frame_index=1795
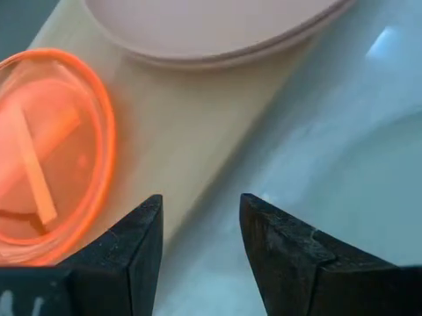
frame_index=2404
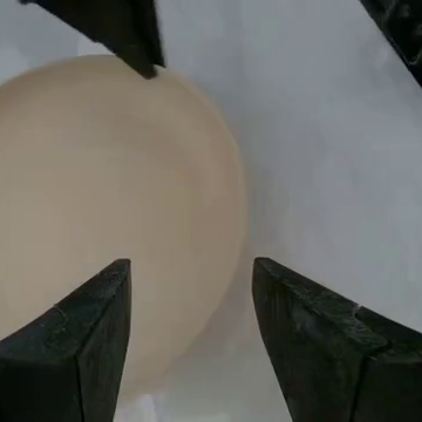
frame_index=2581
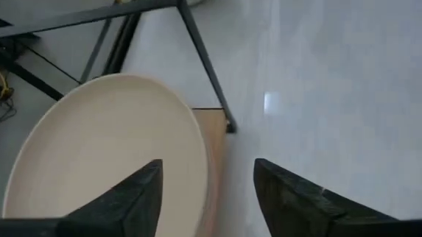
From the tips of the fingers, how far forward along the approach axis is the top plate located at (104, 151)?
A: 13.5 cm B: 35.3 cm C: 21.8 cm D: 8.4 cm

A

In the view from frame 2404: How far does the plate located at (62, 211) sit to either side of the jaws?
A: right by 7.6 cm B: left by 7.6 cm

B

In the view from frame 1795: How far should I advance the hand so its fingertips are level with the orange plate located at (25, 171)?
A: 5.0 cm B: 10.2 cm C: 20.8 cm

B

